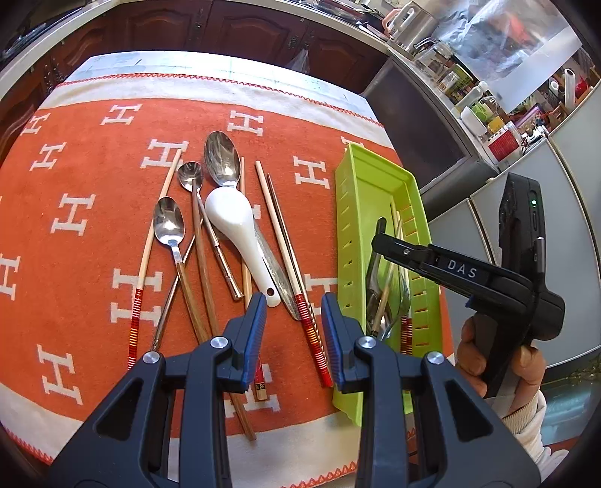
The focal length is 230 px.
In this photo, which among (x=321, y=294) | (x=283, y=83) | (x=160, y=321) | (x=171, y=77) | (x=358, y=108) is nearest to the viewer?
(x=160, y=321)

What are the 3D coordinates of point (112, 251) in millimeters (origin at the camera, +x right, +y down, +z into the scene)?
(-158, 14, 155)

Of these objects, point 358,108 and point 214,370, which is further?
point 358,108

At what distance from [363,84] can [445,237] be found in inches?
31.28

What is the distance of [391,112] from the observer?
0.773 meters

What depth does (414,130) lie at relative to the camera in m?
0.691

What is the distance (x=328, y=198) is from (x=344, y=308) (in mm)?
134

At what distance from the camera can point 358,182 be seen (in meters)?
0.308

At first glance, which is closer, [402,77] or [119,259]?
[119,259]

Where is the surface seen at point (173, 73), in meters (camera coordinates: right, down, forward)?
(-0.201, -0.272, 0.274)

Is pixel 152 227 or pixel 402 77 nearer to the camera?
pixel 152 227

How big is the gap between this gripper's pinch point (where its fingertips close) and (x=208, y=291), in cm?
8.1

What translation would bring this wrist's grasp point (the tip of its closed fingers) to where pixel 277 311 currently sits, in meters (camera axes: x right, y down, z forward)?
(-0.014, 0.031, 0.065)

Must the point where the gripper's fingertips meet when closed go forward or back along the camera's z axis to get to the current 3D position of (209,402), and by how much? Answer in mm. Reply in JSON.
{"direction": "back", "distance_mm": 82}

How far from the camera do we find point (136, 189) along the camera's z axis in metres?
0.185

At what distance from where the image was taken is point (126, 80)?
231mm

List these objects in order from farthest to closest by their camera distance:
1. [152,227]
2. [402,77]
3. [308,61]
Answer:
[308,61] > [402,77] > [152,227]

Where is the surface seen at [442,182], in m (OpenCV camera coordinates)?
(0.470, -0.169, 0.608)

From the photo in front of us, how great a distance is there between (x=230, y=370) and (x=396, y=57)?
1.081m

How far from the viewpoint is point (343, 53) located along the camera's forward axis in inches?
28.75

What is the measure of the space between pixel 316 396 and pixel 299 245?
0.149 m

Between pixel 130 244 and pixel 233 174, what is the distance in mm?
121

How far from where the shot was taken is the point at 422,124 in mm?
653

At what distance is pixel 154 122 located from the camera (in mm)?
223

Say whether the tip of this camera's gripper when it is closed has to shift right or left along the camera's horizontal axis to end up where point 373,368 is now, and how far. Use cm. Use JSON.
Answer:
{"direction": "right", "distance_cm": 2.6}

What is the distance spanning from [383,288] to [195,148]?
0.852 feet

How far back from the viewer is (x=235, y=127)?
26.5cm
